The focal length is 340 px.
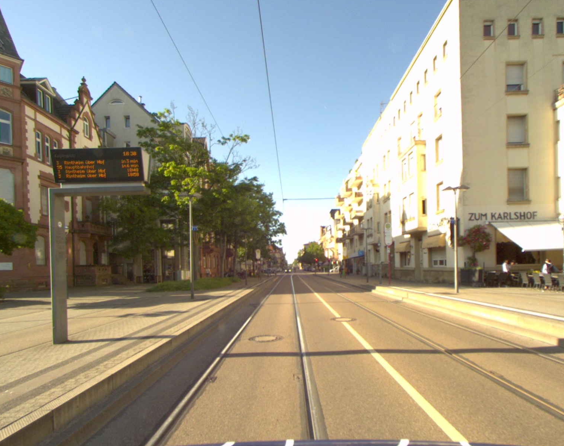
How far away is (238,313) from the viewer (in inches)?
471

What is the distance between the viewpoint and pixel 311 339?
746 cm

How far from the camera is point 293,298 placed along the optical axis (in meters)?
17.6

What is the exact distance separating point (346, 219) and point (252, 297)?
47.5 m

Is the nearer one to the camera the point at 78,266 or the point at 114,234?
the point at 78,266

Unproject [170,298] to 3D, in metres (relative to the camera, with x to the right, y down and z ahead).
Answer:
(-5.64, 3.87, 17.06)

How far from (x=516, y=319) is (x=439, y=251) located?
1849 cm

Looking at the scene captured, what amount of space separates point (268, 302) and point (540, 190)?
60.1ft

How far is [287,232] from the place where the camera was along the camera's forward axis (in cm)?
5814

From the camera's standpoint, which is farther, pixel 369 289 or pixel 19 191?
pixel 19 191

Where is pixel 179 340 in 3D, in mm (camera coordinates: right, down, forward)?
(-1948, 2257, 6288)

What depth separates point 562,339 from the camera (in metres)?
5.80

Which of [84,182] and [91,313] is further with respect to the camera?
[91,313]

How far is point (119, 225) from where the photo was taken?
1242 inches

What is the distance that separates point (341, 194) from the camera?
240 ft

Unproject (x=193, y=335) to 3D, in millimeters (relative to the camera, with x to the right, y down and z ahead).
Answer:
(-1908, 2449, 7141)

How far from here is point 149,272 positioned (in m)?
37.6

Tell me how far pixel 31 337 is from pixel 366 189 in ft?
148

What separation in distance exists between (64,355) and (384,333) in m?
6.64

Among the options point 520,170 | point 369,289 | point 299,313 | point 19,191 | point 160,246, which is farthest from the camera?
point 160,246

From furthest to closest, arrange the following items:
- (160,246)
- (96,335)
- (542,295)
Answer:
(160,246) > (542,295) > (96,335)

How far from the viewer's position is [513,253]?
2459cm

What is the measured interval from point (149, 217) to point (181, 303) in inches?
787
